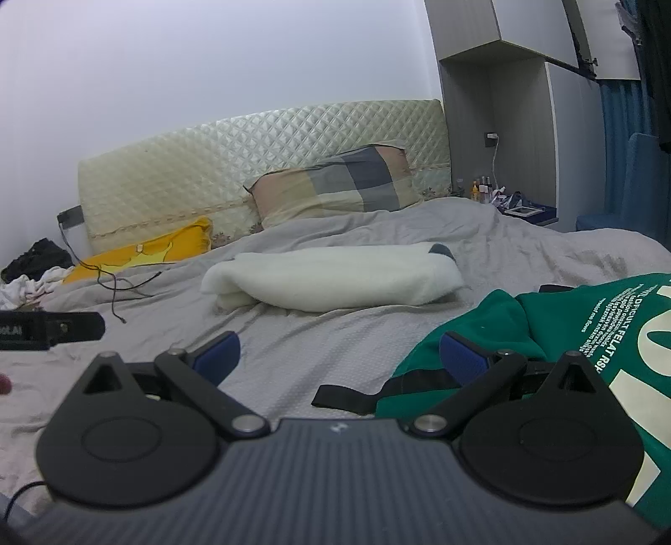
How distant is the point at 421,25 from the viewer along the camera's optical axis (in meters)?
1.407

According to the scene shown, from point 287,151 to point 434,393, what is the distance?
1.242 metres

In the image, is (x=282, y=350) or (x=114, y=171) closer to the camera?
(x=282, y=350)

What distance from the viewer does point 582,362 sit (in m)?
0.068

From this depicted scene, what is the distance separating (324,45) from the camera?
1.303 meters

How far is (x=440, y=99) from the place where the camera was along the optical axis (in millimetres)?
1528

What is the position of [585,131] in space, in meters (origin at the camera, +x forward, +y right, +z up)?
(1.392, 1.533, 0.837)

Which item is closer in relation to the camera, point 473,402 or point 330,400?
point 473,402

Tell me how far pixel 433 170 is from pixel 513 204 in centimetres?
48.3

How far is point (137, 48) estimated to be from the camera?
1.002 meters

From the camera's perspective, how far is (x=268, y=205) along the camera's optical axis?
1186 millimetres

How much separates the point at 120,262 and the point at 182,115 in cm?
72.9

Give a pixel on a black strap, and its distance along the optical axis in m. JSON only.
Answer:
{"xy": [348, 396], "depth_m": 0.322}

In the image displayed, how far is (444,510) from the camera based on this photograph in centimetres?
3.6

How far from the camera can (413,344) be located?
40.4 centimetres

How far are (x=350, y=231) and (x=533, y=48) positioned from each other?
4.581 ft

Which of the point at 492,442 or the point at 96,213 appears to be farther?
the point at 96,213

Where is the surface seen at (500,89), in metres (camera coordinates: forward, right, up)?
(1.489, 0.946, 1.049)
